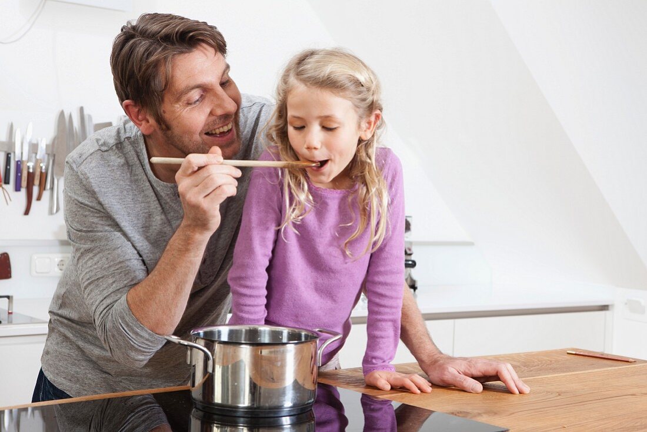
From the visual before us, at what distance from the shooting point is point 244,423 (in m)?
0.89

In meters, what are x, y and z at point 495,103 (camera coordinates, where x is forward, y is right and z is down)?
(2.77, 0.63, -0.41)

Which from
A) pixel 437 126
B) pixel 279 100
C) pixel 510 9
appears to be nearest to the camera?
pixel 279 100

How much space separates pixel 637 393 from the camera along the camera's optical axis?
1141 mm

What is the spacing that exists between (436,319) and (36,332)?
1.33 metres

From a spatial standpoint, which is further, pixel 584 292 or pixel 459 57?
pixel 584 292

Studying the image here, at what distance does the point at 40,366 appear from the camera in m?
2.07

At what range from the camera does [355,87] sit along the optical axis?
4.24 ft

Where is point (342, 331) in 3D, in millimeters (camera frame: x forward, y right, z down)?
(1367, 34, 208)

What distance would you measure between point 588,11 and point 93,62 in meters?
1.67

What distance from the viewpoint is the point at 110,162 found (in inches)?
55.6

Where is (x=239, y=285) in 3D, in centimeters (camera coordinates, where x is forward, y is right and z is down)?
(124, -14, 11)

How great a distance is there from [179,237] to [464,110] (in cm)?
194

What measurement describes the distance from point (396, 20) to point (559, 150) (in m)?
0.77

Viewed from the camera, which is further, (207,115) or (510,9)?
(510,9)

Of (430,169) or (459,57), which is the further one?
(430,169)

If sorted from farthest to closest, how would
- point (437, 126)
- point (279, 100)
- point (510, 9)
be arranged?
point (437, 126)
point (510, 9)
point (279, 100)

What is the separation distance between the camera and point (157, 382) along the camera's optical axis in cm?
148

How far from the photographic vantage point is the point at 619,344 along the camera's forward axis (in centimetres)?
306

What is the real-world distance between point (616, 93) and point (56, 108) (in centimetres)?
190

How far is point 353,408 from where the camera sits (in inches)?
39.6

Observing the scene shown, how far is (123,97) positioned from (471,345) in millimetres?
1734

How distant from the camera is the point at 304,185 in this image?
4.22ft
